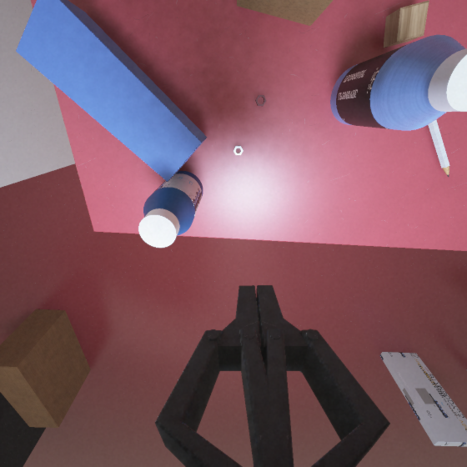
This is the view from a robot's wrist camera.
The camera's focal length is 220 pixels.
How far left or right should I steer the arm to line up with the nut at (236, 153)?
1 cm to the left
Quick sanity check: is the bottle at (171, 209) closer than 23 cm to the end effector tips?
yes
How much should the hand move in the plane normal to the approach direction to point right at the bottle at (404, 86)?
10 cm to the right / 11 cm up
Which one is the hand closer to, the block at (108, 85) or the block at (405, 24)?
the block at (108, 85)
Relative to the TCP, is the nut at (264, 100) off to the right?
yes
